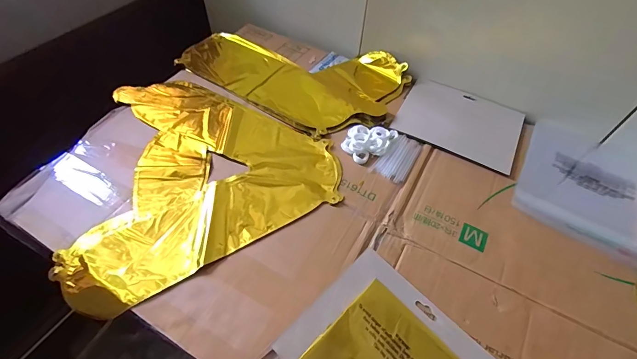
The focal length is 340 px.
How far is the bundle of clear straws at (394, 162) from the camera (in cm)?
51.9
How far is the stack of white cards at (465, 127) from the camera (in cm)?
58.4
